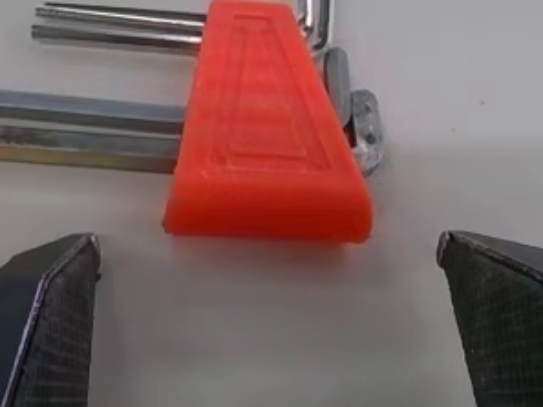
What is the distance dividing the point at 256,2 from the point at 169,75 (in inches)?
0.88

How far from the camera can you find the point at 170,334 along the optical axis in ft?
0.327

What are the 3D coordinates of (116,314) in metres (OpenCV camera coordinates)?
(-0.022, 0.016, 0.099)

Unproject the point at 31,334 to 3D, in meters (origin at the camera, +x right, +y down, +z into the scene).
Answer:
(-0.023, 0.013, 0.067)

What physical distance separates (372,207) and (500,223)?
27 mm

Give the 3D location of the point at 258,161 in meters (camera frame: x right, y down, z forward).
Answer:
(-0.002, -0.006, 0.107)

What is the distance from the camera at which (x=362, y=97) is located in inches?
5.08

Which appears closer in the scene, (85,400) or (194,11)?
(85,400)

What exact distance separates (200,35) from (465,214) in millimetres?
54

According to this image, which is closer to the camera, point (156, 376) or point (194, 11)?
point (156, 376)

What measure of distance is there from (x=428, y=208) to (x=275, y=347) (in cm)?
3.6

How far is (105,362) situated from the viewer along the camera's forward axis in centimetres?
9.5

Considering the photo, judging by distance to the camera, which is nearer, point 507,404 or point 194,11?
point 507,404

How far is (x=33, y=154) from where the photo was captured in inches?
4.27

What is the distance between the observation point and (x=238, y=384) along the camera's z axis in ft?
0.320

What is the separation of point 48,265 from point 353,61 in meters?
0.075

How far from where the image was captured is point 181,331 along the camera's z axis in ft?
0.329

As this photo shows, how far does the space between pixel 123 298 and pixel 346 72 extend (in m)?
0.059

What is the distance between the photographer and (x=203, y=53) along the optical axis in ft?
0.396

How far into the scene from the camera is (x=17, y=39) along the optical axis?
0.394 ft

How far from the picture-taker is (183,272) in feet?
0.345
